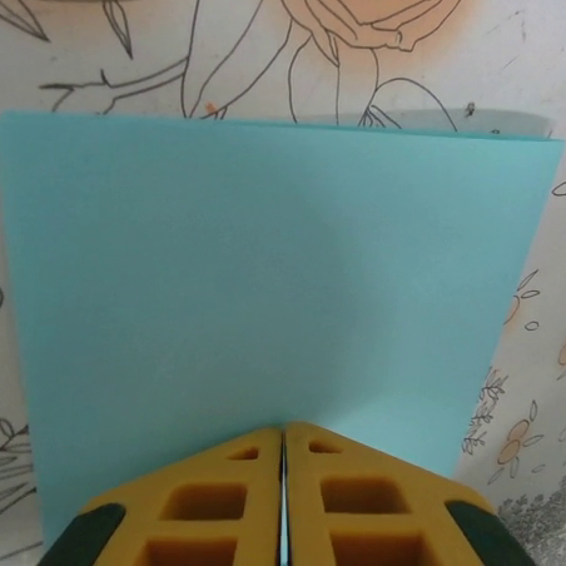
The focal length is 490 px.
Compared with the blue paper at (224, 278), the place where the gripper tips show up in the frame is lower.
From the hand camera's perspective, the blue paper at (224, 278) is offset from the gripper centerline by 38 mm up.
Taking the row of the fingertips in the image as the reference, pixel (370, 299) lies above it.
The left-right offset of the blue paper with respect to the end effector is 9 mm left.
